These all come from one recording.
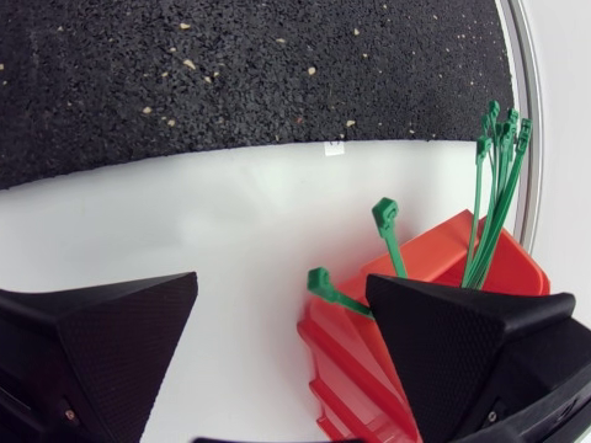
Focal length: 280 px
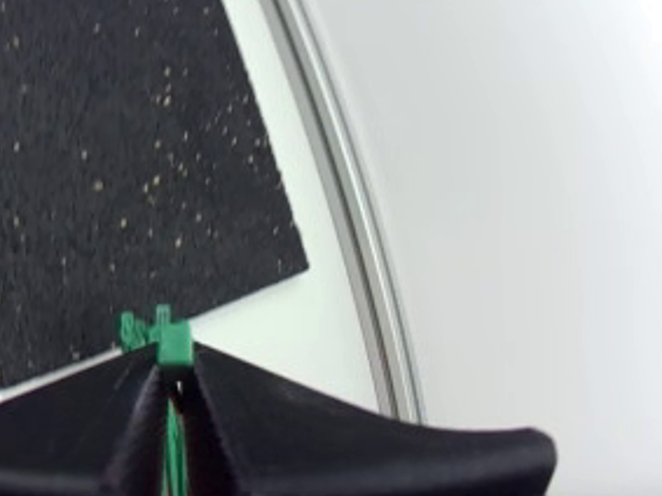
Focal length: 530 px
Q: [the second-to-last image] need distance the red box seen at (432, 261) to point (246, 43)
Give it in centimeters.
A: Best guess: 15cm.
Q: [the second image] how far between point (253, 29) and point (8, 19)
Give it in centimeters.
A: Close to 29cm.
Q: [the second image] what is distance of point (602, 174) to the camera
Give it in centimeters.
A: That's 46cm.
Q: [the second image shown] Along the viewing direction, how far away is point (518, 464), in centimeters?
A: 5cm, roughly.
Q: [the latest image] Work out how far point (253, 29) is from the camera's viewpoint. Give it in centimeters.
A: The depth is 54cm.
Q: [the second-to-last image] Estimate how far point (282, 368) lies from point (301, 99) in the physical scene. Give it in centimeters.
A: It's about 19cm.
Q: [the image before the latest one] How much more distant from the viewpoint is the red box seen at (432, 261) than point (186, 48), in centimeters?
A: Estimated 3cm.
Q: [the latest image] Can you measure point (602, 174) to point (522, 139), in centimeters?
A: The distance is about 9cm.
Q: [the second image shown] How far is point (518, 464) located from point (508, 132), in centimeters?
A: Around 50cm, point to point.
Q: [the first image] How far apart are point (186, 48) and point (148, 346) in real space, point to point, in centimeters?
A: ~12cm
